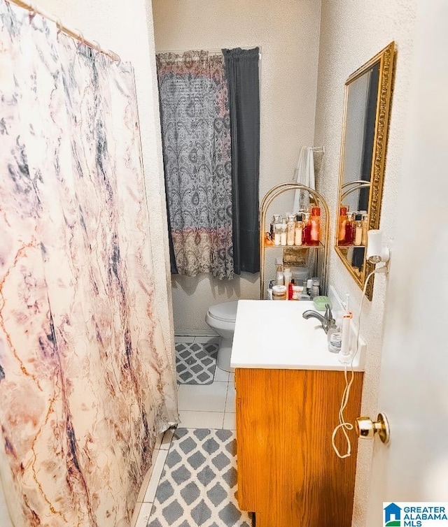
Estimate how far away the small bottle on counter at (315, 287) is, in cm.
195.5
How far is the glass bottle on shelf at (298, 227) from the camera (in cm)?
198.8
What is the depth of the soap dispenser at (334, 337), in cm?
139.6
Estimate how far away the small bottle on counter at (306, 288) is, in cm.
200.4
